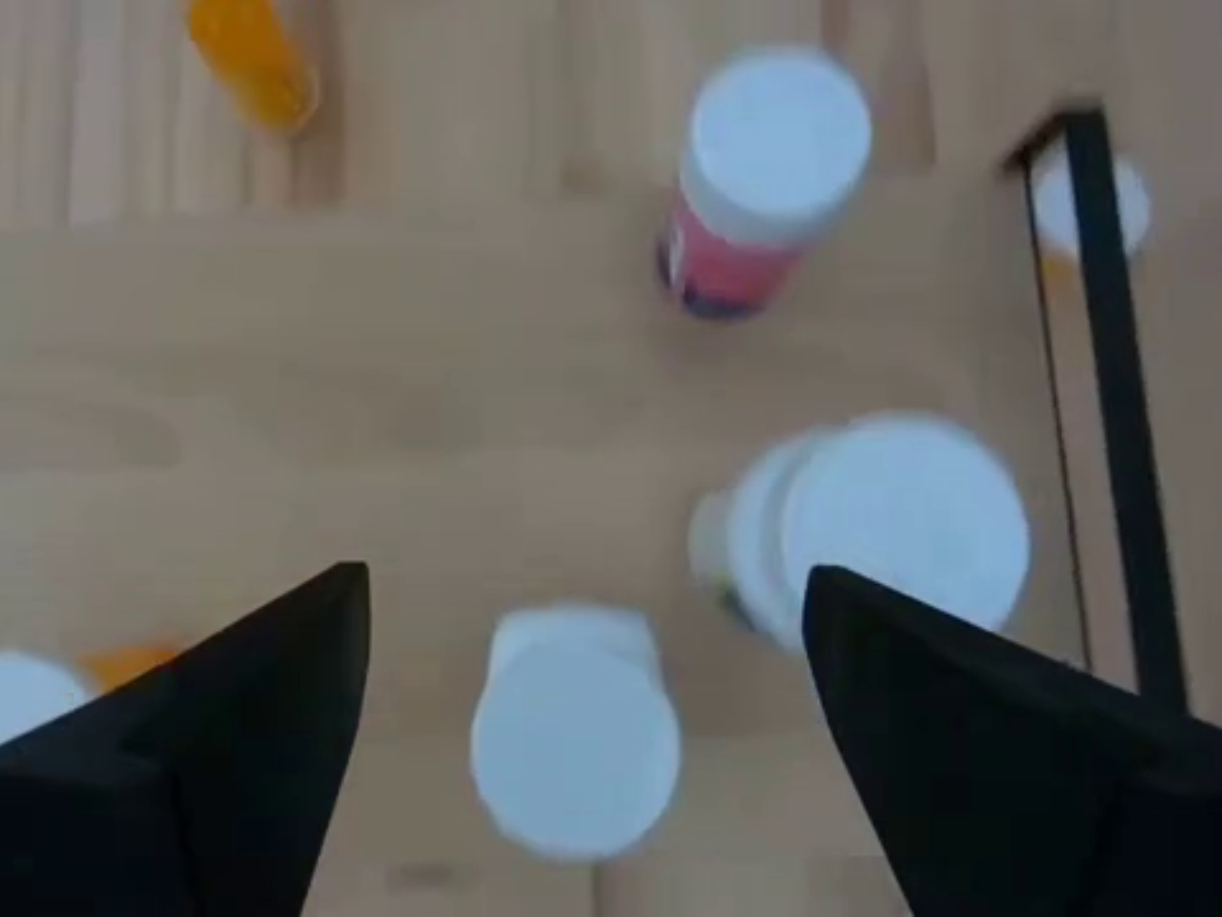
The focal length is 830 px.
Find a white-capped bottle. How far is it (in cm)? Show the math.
Location: (576, 739)
Edge pixels: (472, 733), (681, 733)
Size in the image = 681 − 472 = 209 px
Physical size ≈ 3.9 cm
Depth = focal length × physical size ÷ size in the image = 830 × 3.9 ÷ 209 = 15.5 cm
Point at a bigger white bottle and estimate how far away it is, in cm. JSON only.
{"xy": [866, 523], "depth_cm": 14.5}
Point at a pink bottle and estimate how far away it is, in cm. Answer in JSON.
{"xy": [765, 166], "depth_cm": 17.5}
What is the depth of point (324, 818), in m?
0.089
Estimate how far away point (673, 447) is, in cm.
24.5
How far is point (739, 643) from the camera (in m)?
0.236
